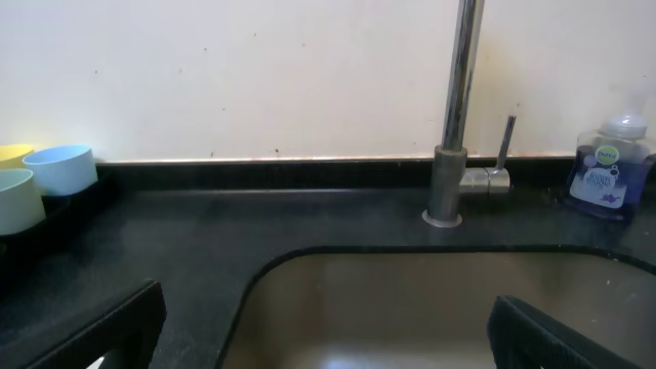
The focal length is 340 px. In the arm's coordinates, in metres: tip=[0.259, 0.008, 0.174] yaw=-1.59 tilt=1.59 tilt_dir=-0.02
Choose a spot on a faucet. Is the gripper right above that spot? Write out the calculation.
Faucet: at (456, 113)
Spot straight below the gripper: below the picture
Error right in the picture ≈ 0.137 m
Error up in the picture ≈ 0.304 m
Picture right, in the arm's axes = (cos(yaw), sin(yaw)) = (cos(-1.59), sin(-1.59)) = (-0.019, -1.000)
Picture up, in the arm's axes = (-sin(yaw), cos(yaw)) = (1.000, -0.019)
Move = error right × picture right + error up × picture up = 0.137 × (-0.019, -1.000) + 0.304 × (1.000, -0.019) = (0.301, -0.143) m
New position = tip + move = (0.259, 0.008) + (0.301, -0.143) = (0.560, -0.135) m
Length of the move = √(0.301² + (-0.143)²) = 0.333 m
Lined up (within 0.02 m)? 0.333 ≥ 0.02, so no
